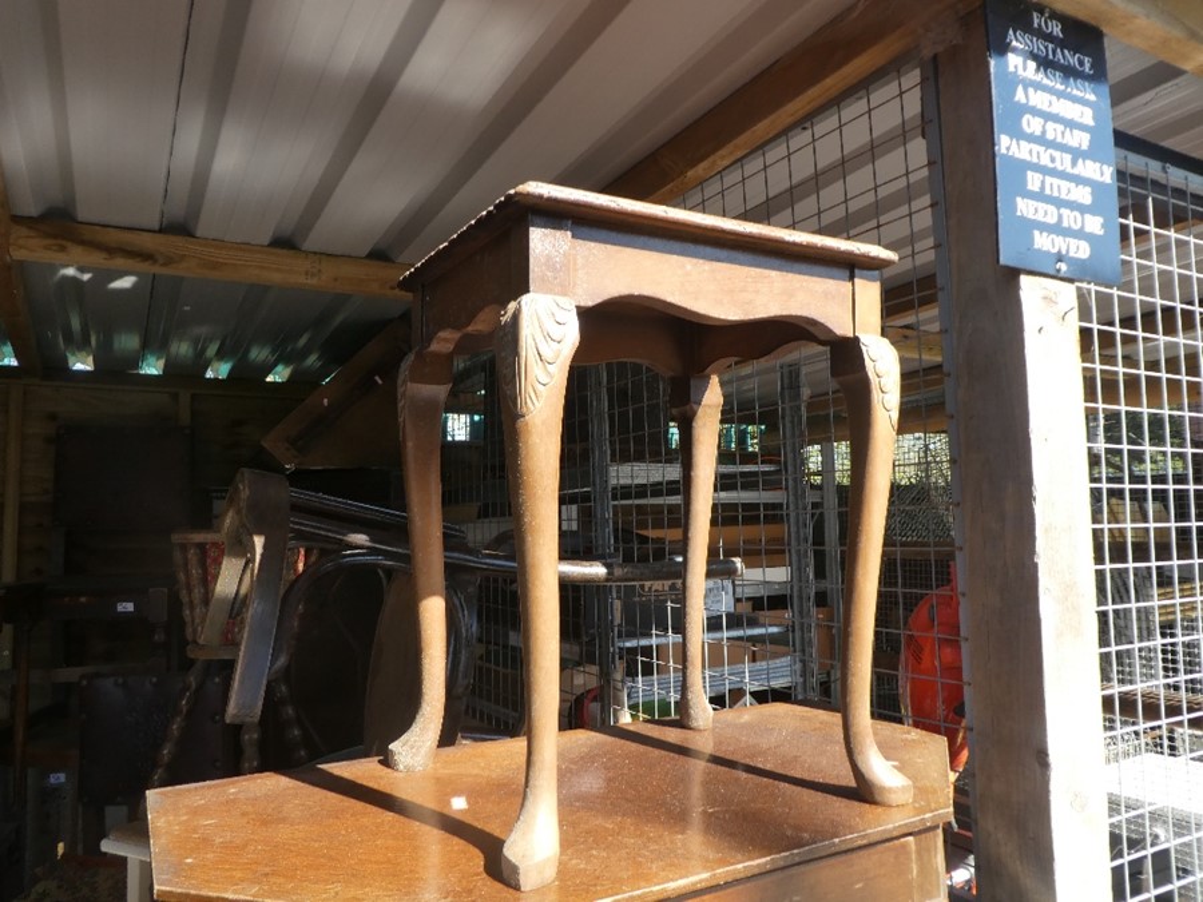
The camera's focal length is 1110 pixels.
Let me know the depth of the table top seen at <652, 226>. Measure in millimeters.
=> Estimated at 830 millimeters.
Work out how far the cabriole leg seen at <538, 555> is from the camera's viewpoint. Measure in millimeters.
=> Estimated at 778 millimeters.
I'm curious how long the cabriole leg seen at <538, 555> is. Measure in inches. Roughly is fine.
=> Around 16 inches, longest side.
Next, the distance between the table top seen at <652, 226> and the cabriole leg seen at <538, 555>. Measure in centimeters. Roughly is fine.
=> Somewhere around 26 centimeters.
